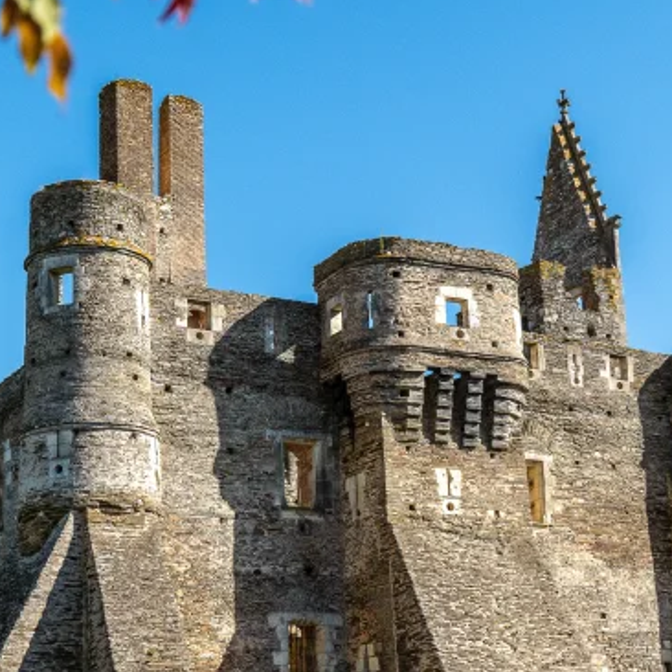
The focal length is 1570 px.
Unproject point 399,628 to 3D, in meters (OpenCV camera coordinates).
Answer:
(1.12, 5.18, 27.50)

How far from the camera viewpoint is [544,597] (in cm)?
2875

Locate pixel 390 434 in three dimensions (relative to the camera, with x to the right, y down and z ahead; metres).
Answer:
(1.00, 1.81, 28.77)

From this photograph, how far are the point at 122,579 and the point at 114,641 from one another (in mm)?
1287

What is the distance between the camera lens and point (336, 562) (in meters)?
29.0

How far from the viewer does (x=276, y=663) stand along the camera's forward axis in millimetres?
27971

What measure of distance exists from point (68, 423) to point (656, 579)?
42.2 ft

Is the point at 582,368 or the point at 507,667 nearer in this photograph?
the point at 507,667

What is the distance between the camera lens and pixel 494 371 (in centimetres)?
2964

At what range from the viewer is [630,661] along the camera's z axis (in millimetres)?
30881

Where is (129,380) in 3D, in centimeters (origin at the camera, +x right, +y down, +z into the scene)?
(-357, 78, 2707)

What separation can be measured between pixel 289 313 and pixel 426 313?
2720 mm

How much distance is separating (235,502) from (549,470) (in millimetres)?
6772

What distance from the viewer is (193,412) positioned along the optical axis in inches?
1122

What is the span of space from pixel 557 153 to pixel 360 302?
11.4m

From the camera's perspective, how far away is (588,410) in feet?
107

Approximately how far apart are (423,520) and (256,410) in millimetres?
3720

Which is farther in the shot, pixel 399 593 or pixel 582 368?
pixel 582 368

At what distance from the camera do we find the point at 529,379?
3181 cm

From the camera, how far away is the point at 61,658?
25154 mm
